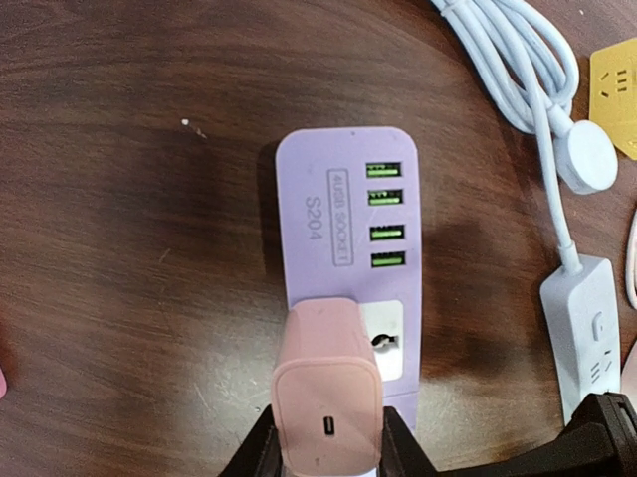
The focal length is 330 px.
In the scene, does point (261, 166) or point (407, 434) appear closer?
point (407, 434)

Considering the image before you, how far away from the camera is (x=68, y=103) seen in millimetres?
115

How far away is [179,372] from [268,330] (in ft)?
0.165

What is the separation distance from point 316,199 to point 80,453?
0.688ft

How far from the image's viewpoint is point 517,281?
16.6 cm

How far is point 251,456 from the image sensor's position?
65 millimetres

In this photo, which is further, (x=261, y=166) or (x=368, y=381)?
(x=261, y=166)

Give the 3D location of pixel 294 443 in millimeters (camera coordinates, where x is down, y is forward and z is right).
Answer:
(51, 77, -9)

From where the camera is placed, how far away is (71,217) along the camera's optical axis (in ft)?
0.407

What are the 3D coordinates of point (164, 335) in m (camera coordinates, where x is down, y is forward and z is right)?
(0.040, 0.140, -0.076)

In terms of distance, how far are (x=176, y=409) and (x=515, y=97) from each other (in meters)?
0.230

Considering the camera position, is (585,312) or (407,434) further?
(585,312)

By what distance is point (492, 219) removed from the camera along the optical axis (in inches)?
6.20

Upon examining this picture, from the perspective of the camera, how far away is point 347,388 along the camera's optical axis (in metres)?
0.075

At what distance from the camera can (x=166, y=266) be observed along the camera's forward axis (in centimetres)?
13.6

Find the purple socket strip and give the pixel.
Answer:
(318, 199)

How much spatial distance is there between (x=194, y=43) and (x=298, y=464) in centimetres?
16.4

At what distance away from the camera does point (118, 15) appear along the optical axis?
0.366 ft
